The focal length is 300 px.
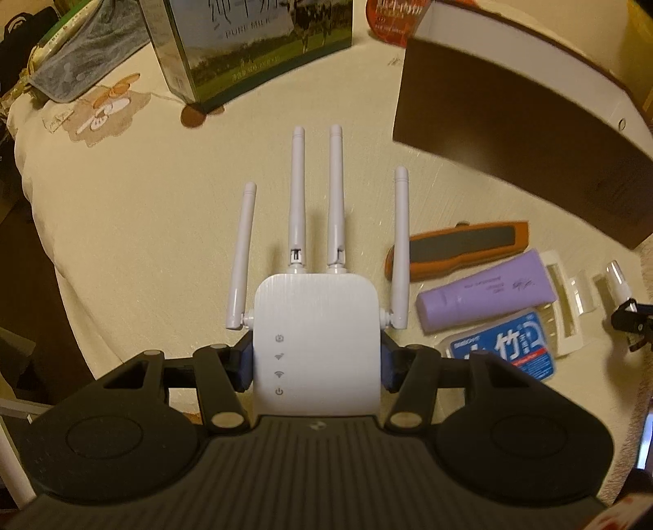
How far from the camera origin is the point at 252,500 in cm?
3.8

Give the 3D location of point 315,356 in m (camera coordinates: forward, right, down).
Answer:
(0.120, -0.001, 0.040)

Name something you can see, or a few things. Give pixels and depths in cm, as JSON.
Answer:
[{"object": "cream tablecloth", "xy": [163, 224], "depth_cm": 25.4}, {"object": "white Wi-Fi repeater", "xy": [314, 343], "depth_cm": 12.2}, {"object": "orange utility knife", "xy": [461, 249], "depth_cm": 21.1}, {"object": "purple tube", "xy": [486, 290], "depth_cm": 18.3}, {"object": "blue-labelled floss-pick case", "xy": [506, 347], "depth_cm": 16.1}, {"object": "milk carton box", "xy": [245, 45], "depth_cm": 28.8}]

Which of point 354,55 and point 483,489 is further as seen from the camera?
point 354,55

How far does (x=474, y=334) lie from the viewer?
0.553 ft

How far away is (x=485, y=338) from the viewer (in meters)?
0.166

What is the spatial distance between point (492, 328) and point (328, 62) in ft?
1.315

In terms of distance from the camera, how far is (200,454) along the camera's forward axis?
0.049m

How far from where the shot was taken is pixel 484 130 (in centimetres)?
22.6

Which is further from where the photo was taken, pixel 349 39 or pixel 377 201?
pixel 349 39

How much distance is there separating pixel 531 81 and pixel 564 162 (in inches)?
3.46

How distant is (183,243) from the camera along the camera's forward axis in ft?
0.800

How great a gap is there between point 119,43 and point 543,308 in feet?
3.202

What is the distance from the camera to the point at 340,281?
129 millimetres

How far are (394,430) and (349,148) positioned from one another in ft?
0.885

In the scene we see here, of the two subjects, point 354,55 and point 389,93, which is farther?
point 354,55

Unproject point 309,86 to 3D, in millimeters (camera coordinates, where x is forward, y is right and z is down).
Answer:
(342, -10, -219)

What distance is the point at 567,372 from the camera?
0.174 meters
